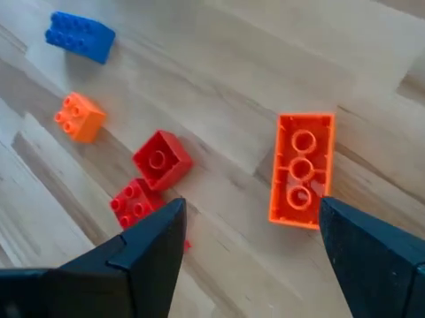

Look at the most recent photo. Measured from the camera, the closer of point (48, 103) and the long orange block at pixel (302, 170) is the long orange block at pixel (302, 170).
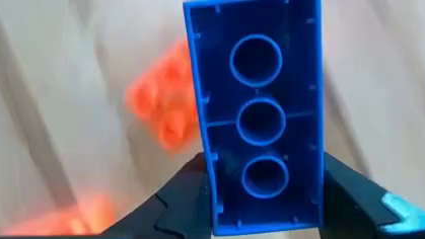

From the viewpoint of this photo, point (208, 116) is 0.09 metres away.
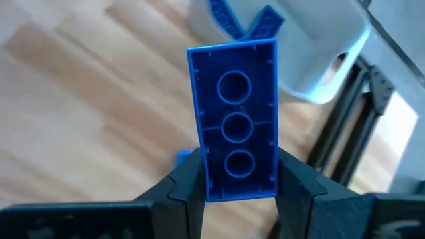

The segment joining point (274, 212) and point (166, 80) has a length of 0.23 metres.
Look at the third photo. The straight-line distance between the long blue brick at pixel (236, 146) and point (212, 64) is 0.03 metres.
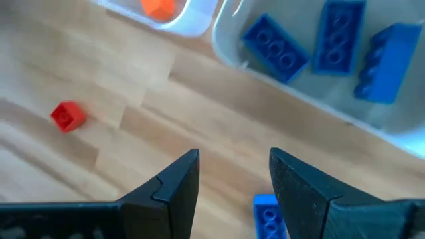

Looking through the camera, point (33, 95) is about 0.33 metres away.
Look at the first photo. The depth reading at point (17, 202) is 0.31 metres.
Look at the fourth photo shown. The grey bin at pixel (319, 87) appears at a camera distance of 0.23 metres.
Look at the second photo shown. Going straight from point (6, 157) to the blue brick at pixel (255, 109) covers 0.14 metres.
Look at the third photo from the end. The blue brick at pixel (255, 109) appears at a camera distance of 0.09 metres.
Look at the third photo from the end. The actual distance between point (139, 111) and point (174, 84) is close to 0.02 metres.
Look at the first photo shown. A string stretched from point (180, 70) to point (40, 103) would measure 0.17 metres.
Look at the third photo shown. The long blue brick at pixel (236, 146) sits 0.09 metres from the camera.
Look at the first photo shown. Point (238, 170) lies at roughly 0.20 metres from the camera.
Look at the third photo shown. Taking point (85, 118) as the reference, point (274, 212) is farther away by 0.08 metres.
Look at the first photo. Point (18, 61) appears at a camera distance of 0.34 metres.
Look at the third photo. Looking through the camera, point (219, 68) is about 0.08 metres away.
